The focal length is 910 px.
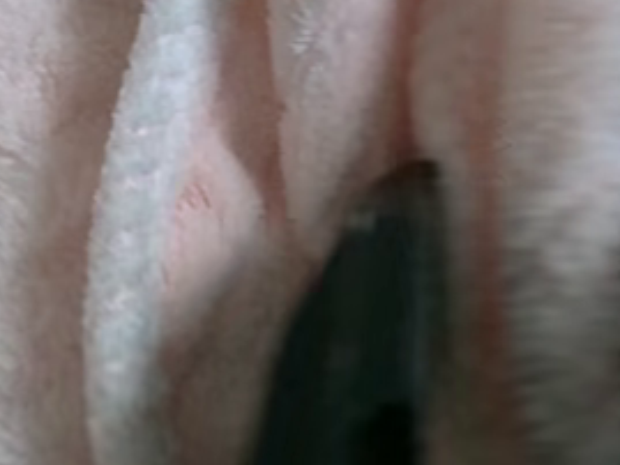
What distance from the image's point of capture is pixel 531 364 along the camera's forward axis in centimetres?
11.3

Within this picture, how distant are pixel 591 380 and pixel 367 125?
0.152ft

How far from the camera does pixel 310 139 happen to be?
12.5 centimetres

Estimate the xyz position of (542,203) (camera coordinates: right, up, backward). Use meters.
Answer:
(0.030, 0.004, -0.115)

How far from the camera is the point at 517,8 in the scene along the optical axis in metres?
0.120

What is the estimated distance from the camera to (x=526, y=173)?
0.116 meters

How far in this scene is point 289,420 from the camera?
89 millimetres

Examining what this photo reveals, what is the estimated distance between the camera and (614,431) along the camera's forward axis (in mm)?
109

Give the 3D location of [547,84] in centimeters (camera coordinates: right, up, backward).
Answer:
(3.1, 2.0, -11.7)

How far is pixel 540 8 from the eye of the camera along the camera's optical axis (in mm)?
118

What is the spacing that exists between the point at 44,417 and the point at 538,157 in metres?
0.071

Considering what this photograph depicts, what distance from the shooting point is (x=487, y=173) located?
12.0 centimetres

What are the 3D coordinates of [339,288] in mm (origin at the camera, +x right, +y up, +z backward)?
(4, -6, -105)

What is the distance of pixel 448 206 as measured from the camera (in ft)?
0.404
